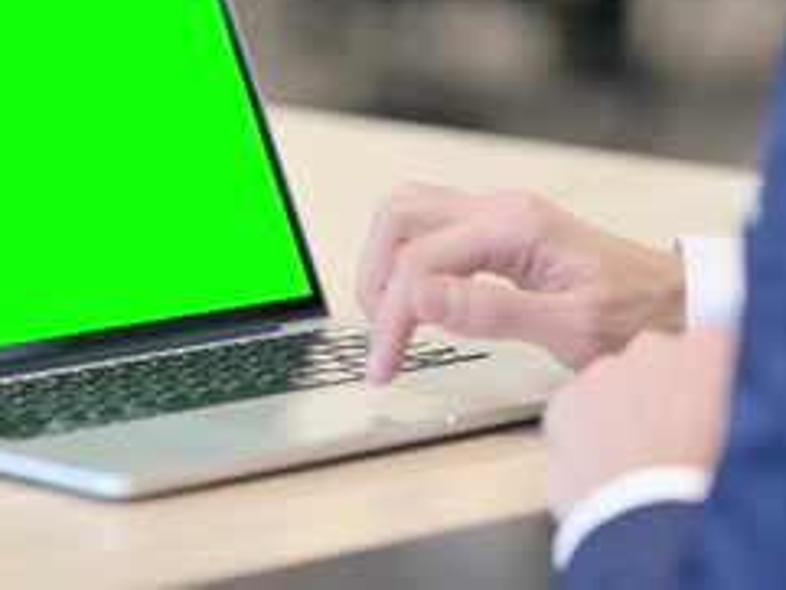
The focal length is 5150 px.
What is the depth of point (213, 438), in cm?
211.6
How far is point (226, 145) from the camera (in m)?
2.376
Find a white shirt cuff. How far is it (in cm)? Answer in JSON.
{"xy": [627, 500], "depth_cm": 196.0}
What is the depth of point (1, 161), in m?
2.305
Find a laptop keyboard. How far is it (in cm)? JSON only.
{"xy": [164, 383], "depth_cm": 221.2}
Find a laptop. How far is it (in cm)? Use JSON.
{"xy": [40, 213], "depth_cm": 229.7}
